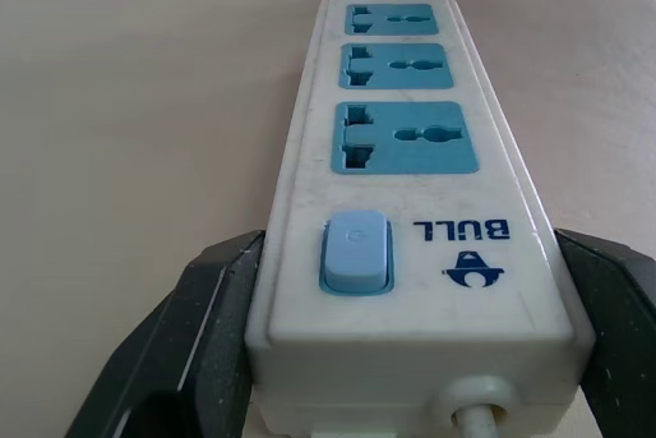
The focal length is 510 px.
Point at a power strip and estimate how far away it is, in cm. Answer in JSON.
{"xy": [415, 299], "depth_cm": 8.2}
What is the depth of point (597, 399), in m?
0.078
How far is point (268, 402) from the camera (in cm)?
8.6
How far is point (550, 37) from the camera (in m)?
0.281
